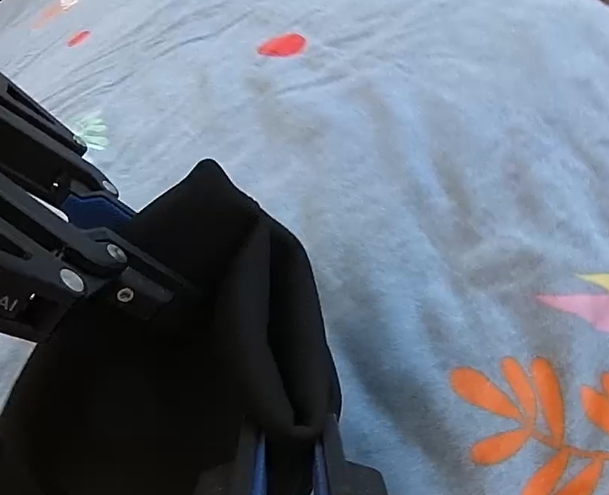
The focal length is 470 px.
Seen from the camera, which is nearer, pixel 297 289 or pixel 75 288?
pixel 75 288

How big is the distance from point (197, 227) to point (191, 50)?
1.189 ft

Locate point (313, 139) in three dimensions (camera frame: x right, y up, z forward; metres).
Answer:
(0.006, 0.070, 0.298)

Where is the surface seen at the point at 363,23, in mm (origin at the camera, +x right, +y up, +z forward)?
(53, 200, 380)

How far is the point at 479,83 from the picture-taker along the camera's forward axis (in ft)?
0.952

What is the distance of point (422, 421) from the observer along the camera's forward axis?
0.181m

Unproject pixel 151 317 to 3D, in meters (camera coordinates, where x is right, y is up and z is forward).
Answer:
(-0.047, -0.021, 0.138)

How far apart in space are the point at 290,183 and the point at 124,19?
0.499 m

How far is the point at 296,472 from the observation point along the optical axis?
0.111m

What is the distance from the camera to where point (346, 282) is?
0.229m

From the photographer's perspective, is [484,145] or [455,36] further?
[455,36]

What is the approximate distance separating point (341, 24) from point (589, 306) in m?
0.320

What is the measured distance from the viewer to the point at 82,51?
22.12 inches

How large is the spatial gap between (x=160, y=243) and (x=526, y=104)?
243mm

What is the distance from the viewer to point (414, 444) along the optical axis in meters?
0.177

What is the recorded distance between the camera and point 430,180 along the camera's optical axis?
0.252 m

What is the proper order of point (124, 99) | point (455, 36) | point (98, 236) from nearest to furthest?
point (98, 236)
point (455, 36)
point (124, 99)

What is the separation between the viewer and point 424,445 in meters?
0.176

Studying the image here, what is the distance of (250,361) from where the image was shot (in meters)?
0.117

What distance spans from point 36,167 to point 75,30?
0.675 m

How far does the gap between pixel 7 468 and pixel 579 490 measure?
288mm

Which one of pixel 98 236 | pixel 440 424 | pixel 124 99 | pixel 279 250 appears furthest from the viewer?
pixel 124 99
